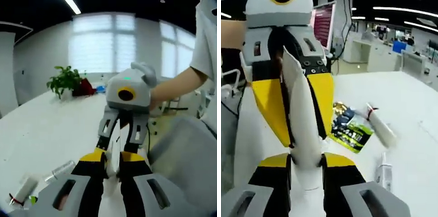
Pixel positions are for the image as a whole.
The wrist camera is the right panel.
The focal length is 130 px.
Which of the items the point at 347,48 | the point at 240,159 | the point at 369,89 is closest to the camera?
the point at 240,159

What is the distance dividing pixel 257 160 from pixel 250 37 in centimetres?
24.6

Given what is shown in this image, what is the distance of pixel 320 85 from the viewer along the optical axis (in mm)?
99

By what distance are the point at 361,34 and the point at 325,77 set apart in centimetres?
403.4

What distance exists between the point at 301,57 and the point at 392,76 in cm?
87.6

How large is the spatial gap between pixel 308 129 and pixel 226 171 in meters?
0.27

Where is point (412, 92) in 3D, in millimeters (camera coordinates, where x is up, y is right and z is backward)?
(78, 484, -632)

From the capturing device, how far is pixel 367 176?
24.1 centimetres

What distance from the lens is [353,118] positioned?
0.39 metres

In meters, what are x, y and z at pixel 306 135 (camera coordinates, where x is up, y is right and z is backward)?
(-0.017, -0.014, -0.078)

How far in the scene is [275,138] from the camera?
29.7cm

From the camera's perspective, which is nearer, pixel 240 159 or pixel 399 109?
pixel 240 159

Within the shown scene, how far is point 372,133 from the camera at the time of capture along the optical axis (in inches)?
13.69

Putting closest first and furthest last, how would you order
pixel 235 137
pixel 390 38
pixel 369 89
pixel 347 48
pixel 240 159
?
1. pixel 240 159
2. pixel 235 137
3. pixel 369 89
4. pixel 347 48
5. pixel 390 38

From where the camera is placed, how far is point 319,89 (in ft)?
0.32

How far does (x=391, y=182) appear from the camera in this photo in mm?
199

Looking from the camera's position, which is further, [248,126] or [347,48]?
[347,48]

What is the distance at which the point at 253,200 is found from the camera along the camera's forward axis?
4.4cm

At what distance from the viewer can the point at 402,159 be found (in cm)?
27.8

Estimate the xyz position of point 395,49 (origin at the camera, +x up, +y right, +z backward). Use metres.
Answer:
(1.176, 1.450, -2.258)

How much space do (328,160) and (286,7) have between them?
0.15 m
